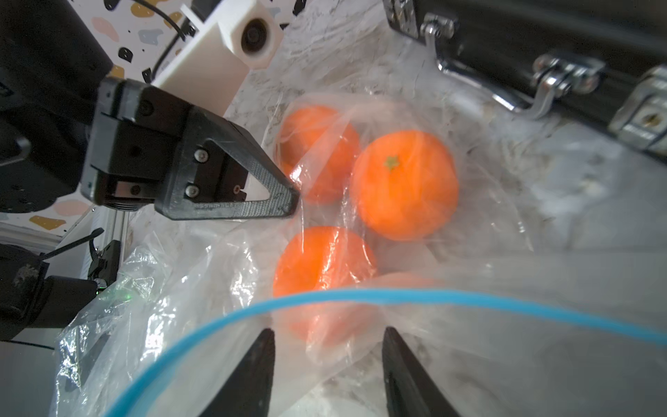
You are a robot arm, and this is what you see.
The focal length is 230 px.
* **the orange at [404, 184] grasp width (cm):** 7
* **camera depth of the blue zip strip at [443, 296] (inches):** 6
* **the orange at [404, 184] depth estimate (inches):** 5
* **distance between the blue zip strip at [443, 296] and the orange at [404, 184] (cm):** 7
